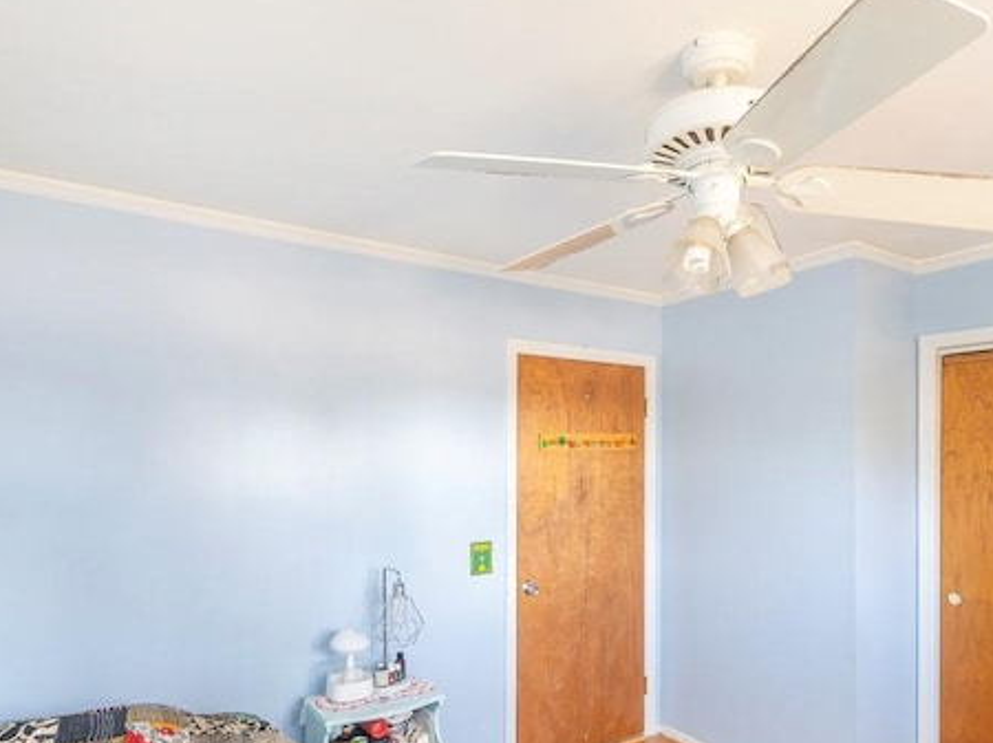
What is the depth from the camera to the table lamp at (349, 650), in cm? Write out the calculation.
Edges: (349, 628), (348, 703)
Real size parallel to the image plane ≈ 27.3 cm
Size in the image = √((349 − 348)² + (703 − 628)²) = 75 px
Focal length ≈ 660 px
Distance from the camera = focal length × real size / size in the image = 660 × 27.3 / 75 = 240.2 cm
